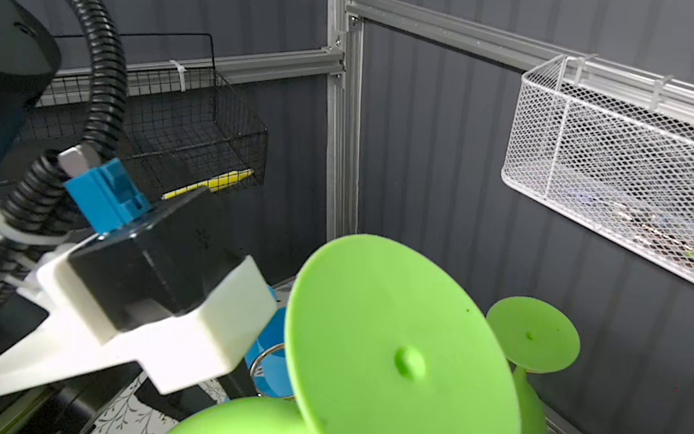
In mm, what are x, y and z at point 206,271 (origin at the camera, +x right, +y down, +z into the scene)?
(-38, 14, 140)

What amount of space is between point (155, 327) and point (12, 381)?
5.2cm

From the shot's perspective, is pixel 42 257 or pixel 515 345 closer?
pixel 42 257

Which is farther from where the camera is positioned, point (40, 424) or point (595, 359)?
point (595, 359)

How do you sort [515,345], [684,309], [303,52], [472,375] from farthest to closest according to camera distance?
[303,52]
[684,309]
[515,345]
[472,375]

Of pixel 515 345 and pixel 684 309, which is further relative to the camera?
pixel 684 309

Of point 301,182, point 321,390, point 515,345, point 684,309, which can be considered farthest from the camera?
point 301,182

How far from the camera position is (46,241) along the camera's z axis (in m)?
0.154

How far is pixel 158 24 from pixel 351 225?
49.4 cm

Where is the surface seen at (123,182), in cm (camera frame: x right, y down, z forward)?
(-6.2, -0.9, 14.5)

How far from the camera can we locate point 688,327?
1.535 ft

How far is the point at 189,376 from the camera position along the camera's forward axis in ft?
0.465

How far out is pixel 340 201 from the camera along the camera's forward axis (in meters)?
0.960

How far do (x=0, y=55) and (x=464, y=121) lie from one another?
58.3cm

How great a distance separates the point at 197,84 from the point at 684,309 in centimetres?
68.6

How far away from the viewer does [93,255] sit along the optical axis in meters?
0.135

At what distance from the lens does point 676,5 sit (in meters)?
0.394

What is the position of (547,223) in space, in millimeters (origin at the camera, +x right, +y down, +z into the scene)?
(275, 9, 593)

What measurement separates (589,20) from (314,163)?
55.3 cm

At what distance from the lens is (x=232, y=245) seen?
0.151 meters

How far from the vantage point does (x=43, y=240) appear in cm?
15.3

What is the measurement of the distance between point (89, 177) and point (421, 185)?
677mm

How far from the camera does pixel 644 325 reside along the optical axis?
514mm
